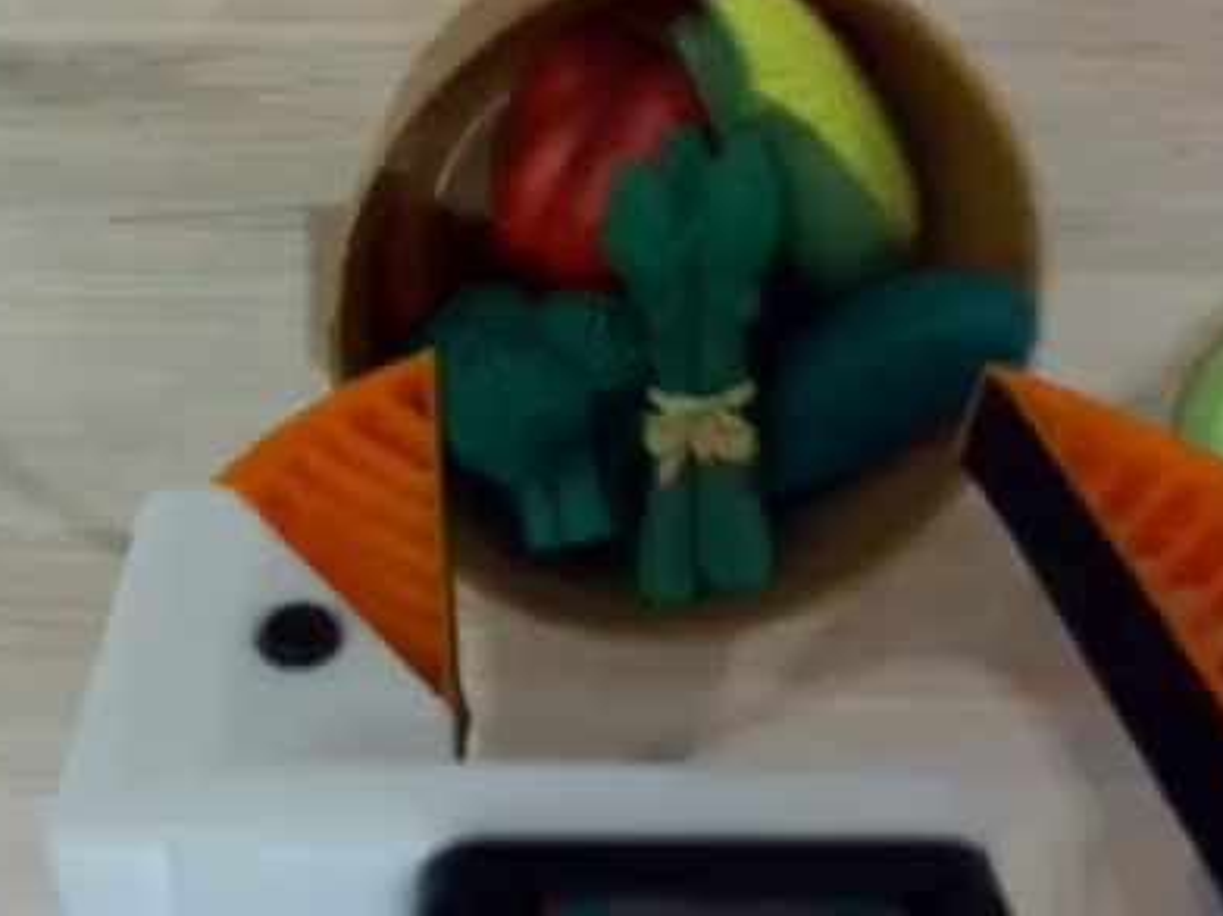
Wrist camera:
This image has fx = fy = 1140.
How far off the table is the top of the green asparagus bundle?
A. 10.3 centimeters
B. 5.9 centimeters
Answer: A.
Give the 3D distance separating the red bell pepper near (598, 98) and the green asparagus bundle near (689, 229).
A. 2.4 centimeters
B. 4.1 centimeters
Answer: B.
